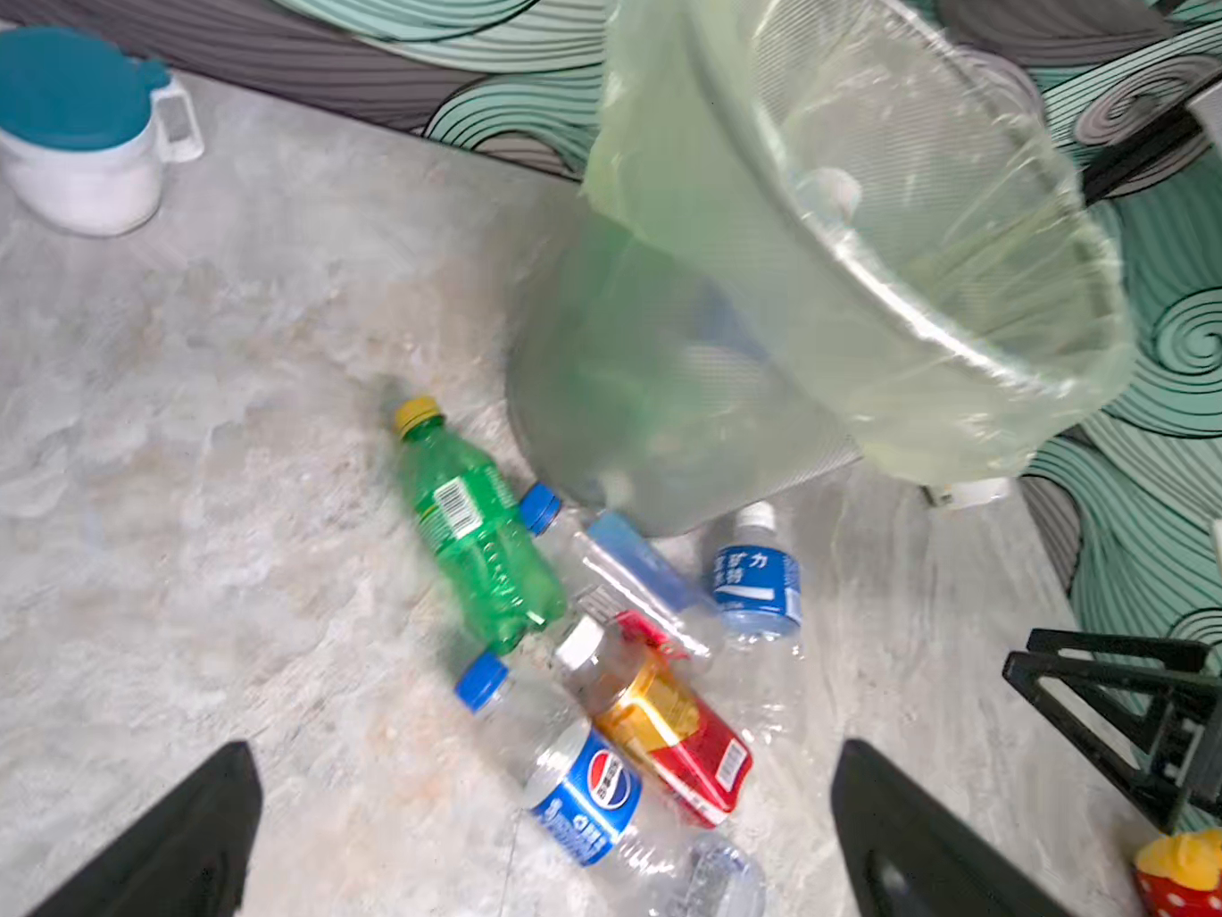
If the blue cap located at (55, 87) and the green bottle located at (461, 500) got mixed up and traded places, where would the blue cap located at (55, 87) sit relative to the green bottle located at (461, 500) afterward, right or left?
right
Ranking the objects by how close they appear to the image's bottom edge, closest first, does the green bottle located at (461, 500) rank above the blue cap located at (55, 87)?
yes
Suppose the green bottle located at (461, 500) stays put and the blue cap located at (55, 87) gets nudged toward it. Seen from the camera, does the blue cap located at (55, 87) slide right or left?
right
